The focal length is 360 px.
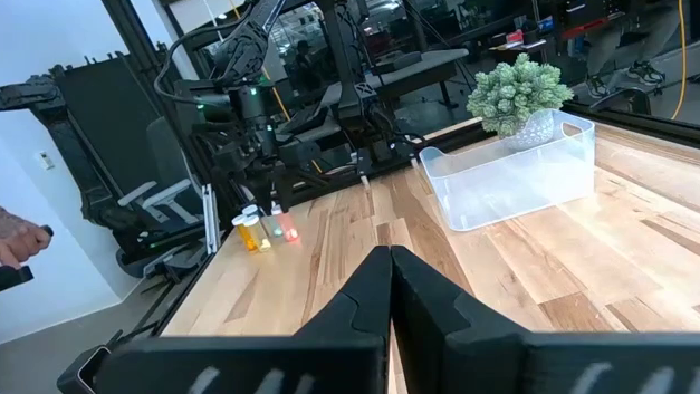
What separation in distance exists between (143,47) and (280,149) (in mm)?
356

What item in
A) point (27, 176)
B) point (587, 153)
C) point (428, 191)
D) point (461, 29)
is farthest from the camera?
point (461, 29)

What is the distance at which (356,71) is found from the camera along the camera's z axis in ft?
2.260

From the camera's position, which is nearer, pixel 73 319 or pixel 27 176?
pixel 27 176

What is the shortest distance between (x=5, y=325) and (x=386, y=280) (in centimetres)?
366.7

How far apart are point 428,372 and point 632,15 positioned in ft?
8.815

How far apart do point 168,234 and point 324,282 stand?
21.93 inches

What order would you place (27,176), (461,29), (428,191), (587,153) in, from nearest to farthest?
(587,153) < (428,191) < (27,176) < (461,29)

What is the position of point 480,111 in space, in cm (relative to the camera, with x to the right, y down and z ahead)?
(21.4, -14.1, 58.5)

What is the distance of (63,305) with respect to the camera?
265.1 centimetres

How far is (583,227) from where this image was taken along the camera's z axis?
1.210 feet

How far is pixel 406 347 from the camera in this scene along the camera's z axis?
0.082 m

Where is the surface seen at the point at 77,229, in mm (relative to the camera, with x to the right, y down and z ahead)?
(-1891, 225, 2538)

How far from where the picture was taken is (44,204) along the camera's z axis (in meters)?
2.401

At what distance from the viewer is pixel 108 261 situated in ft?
8.772

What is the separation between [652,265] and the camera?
0.961 feet

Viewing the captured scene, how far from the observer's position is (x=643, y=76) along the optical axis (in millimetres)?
2857

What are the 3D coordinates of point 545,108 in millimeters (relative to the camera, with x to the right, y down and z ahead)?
(296, -133, 536)

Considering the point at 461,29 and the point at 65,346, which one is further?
the point at 461,29

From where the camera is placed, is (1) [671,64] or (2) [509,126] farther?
(1) [671,64]

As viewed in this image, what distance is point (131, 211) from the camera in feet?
2.636

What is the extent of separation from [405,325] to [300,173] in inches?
20.20

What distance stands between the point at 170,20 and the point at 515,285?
12.972 ft
